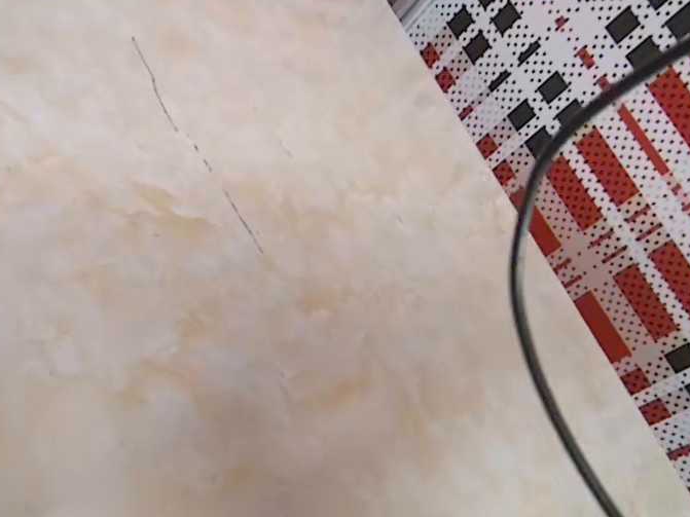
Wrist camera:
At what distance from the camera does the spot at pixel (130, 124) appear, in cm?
37.6 centimetres
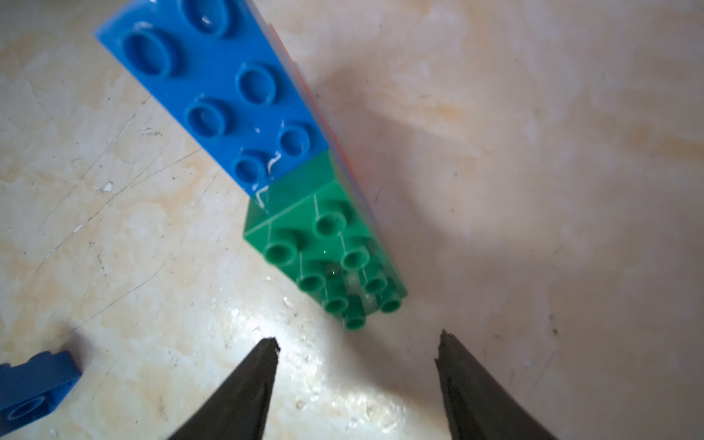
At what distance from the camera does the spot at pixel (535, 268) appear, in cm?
10.8 centimetres
